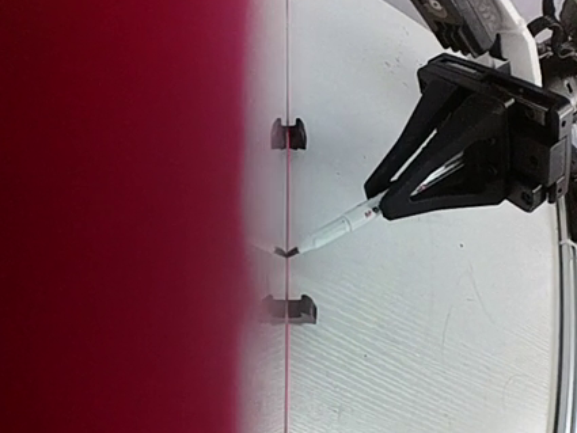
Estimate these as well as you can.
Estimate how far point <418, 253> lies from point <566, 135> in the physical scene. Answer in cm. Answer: 21.5 cm.
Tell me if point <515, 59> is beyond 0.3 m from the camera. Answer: No.
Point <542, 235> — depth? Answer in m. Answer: 0.514 m.
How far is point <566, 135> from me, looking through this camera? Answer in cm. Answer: 20.9 cm.
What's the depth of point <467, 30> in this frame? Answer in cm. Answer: 19.5 cm.
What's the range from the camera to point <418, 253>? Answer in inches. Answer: 16.1 in.
